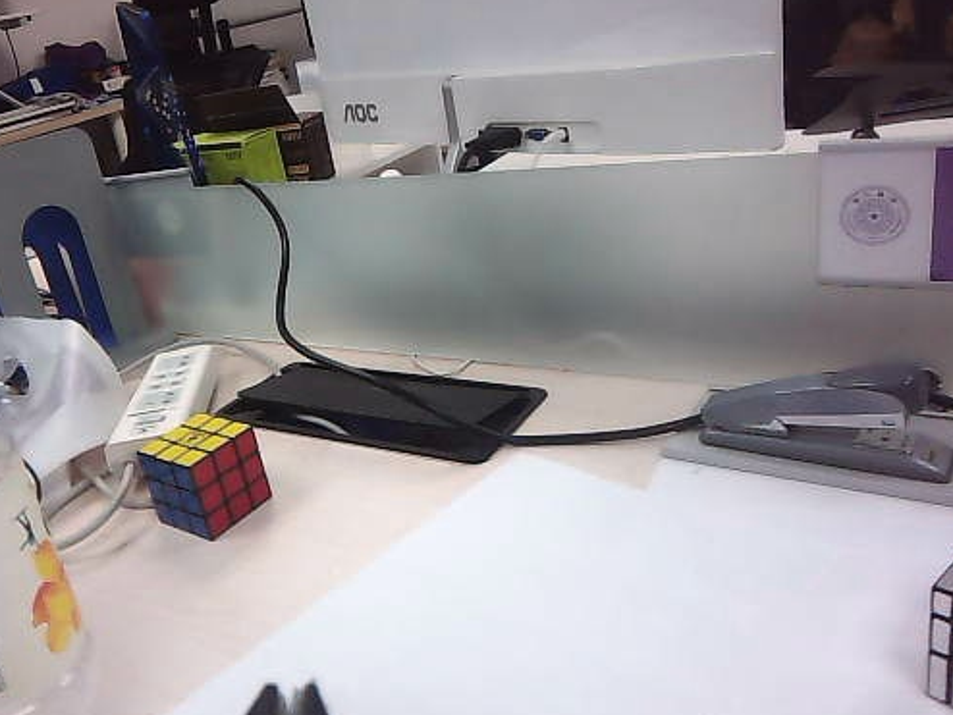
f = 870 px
In a horizontally mirrored copy of this shot, the grey stapler sits on which side of the power strip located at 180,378, right or left?
Answer: left
Would pushing the grey stapler to the right, as seen from the camera, move it toward the colored cube located at 207,478?
Answer: no
Would the grey stapler lead if the grey stapler and the power strip got reeled in toward the camera together?
Answer: yes
In a per-half count of items, which half's total, left or right, does the power strip add to?
Answer: left
If the arm drove the camera straight at either of the power strip or the grey stapler at the same speed, which would leave more time to stop before impact?
Answer: the power strip
